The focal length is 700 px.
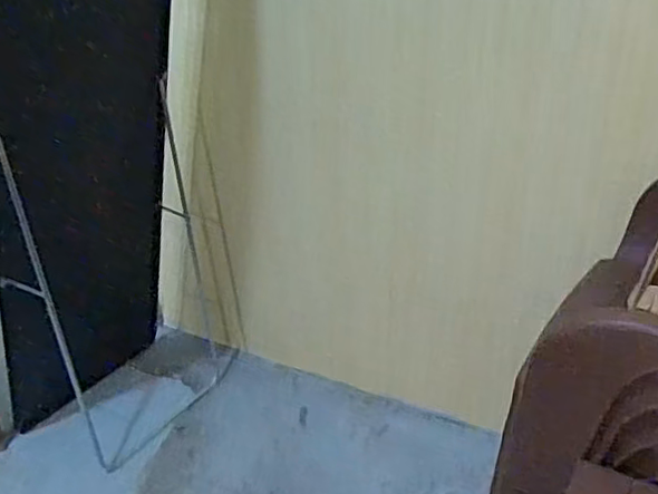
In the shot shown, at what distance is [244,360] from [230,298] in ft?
0.553

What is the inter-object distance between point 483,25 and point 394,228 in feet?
1.595

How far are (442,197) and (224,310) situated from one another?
68.6 centimetres

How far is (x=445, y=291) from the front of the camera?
1546mm

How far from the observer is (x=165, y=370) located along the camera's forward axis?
6.025 ft

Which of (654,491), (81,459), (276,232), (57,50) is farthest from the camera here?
(276,232)

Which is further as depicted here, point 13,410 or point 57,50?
point 13,410

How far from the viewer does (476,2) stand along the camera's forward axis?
4.219 feet

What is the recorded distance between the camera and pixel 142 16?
143.7cm

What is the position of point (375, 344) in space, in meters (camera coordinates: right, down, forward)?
(0.111, 0.234, 1.678)

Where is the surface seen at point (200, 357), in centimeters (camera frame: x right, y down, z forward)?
(-34.3, 29.5, 186.4)

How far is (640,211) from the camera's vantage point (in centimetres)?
114.0

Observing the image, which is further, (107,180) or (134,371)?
(134,371)

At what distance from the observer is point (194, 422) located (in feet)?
5.494

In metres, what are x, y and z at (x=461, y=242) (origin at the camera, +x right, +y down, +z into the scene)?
(0.284, -0.009, 1.502)

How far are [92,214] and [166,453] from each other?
57.4cm

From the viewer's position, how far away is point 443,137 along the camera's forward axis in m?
1.451

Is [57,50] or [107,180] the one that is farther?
[107,180]

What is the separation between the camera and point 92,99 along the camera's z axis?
4.861 feet

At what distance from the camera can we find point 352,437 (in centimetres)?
160.5

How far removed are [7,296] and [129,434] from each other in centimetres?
42.0

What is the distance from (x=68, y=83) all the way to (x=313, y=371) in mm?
882

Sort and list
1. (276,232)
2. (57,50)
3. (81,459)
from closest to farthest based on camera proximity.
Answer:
(57,50) < (81,459) < (276,232)
